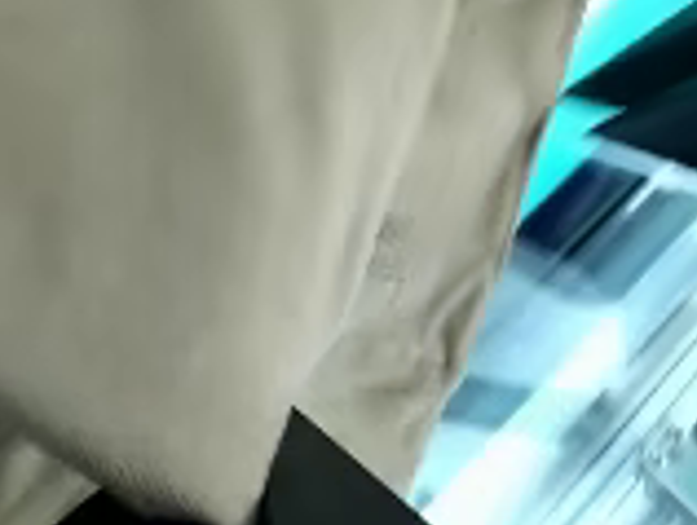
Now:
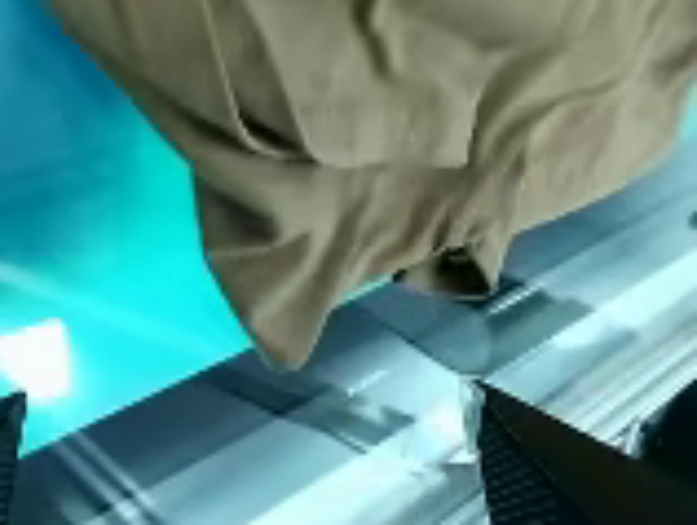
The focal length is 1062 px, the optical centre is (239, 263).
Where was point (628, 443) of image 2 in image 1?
out of view
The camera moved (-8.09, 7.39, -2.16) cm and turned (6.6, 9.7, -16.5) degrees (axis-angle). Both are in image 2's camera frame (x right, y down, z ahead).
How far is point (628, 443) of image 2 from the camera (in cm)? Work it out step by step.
In image 1: out of view, so can't triangulate
Depth ≈ 64.8 cm
